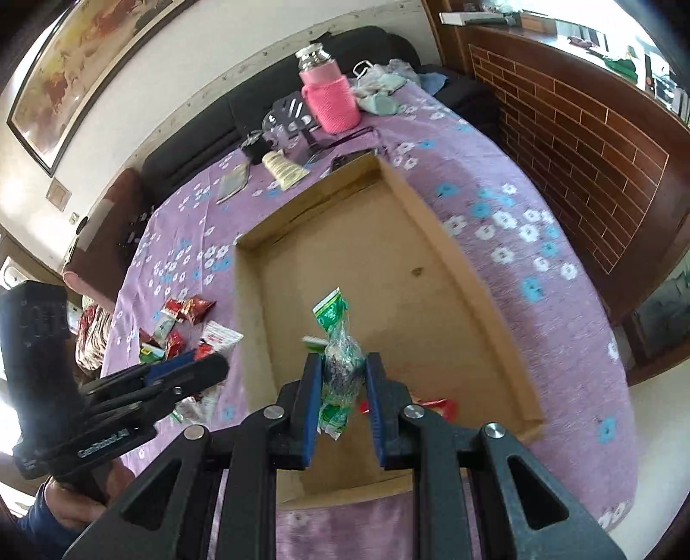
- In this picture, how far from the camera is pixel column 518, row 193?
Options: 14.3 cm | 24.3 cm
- 24.3 cm
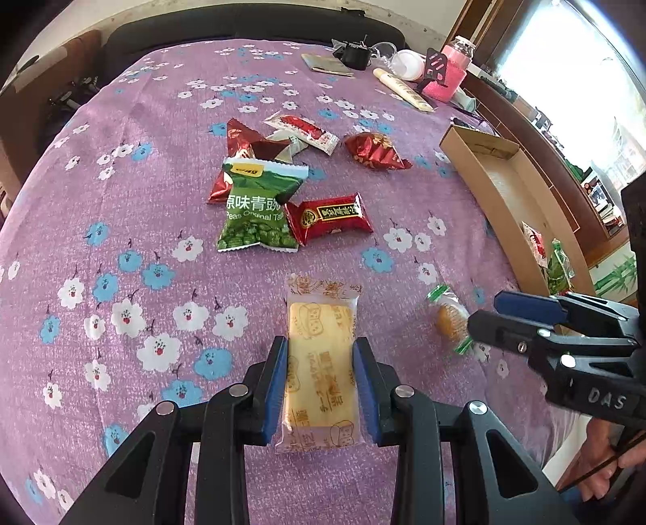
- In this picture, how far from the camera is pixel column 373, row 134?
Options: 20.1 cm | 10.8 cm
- 20.1 cm
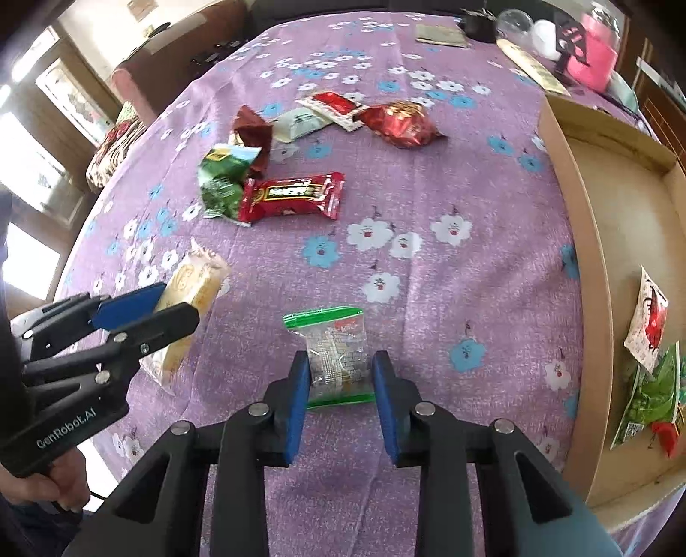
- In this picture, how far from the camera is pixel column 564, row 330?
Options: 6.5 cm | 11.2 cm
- 11.2 cm
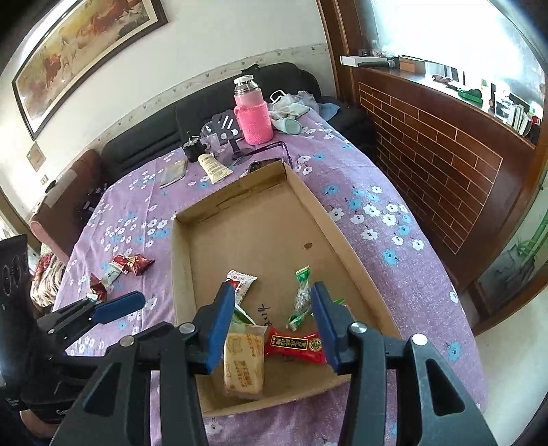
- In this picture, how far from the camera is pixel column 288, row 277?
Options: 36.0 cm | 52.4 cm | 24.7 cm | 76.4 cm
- 24.7 cm
